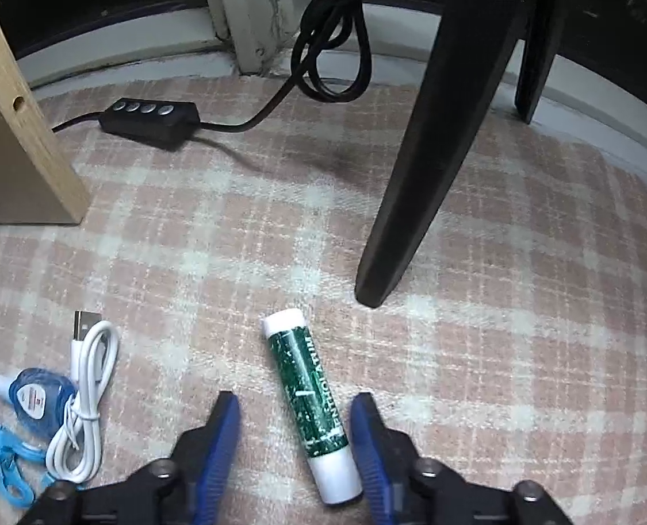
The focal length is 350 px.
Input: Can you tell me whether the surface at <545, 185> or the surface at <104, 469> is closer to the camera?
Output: The surface at <104, 469>
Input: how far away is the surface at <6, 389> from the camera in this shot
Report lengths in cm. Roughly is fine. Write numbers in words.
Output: Twelve centimetres
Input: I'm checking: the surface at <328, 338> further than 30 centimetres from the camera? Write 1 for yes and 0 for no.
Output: 0
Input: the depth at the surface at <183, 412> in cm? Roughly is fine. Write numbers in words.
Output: Thirteen centimetres
